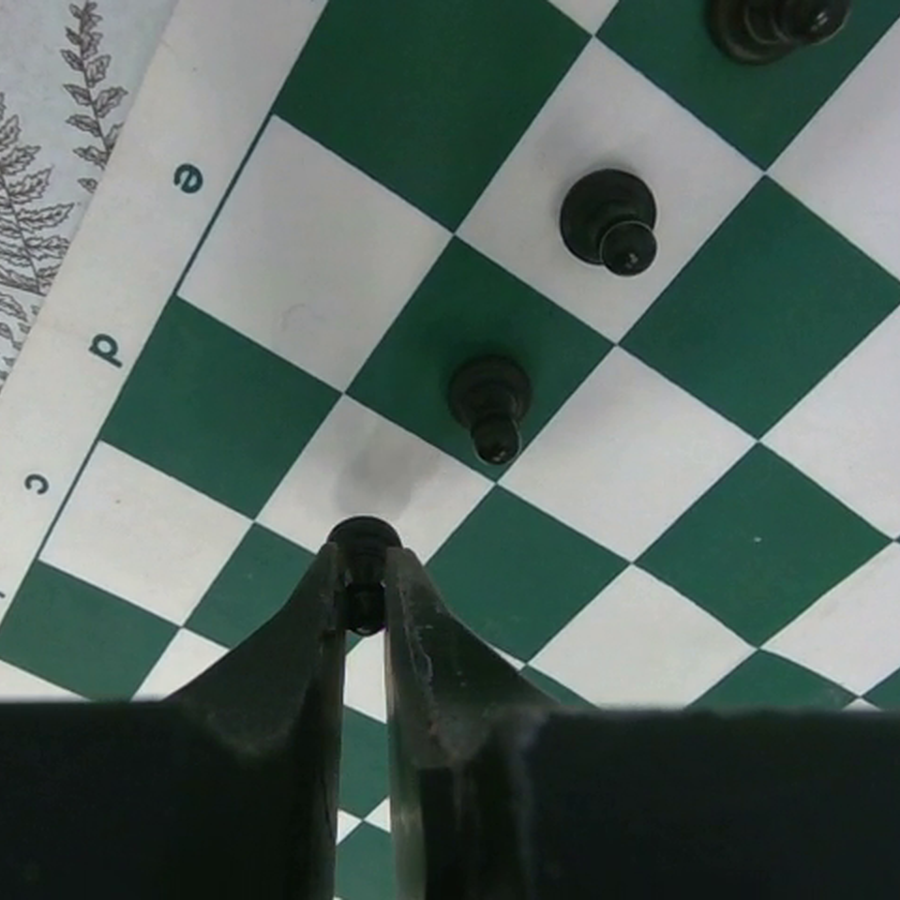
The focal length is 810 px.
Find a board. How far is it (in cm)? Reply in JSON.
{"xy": [820, 510], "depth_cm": 16.7}
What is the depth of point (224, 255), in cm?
14.5
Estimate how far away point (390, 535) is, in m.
0.156
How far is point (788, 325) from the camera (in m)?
0.147
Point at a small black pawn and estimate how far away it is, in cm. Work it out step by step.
Pixel: (490, 389)
Endpoints: (450, 410), (527, 410)
Apparent span = 527 − 450 = 77 px
True span ≈ 1.4 cm
Depth = focal length × true span ÷ apparent span = 810 × 1.4 ÷ 77 = 14.7 cm
